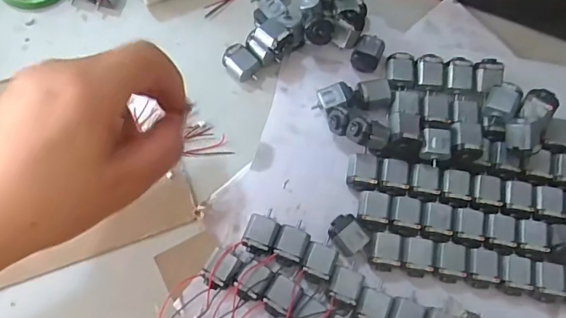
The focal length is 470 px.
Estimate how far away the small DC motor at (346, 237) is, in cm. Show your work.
Edge pixels: (335, 218), (360, 249)
Actual size: about 2.5 cm
Apparent size = sqrt((360 - 335)^2 + (249 - 218)^2) = 40 px
Distance = focal length * actual size / apparent size = 470 * 2.5 / 40 = 29.4 cm
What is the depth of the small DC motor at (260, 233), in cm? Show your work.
Edge pixels: (266, 215), (254, 252)
Actual size: about 2.4 cm
Apparent size = sqrt((266 - 254)^2 + (252 - 215)^2) = 39 px
Distance = focal length * actual size / apparent size = 470 * 2.4 / 39 = 28.9 cm
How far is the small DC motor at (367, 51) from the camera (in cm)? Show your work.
Edge pixels: (375, 35), (359, 71)
Actual size: about 2.7 cm
Apparent size = sqrt((375 - 359)^2 + (71 - 35)^2) = 39 px
Distance = focal length * actual size / apparent size = 470 * 2.7 / 39 = 32.5 cm
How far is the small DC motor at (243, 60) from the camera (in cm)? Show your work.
Edge pixels: (226, 48), (253, 75)
Actual size: about 2.6 cm
Apparent size = sqrt((253 - 226)^2 + (75 - 48)^2) = 38 px
Distance = focal length * actual size / apparent size = 470 * 2.6 / 38 = 32.2 cm
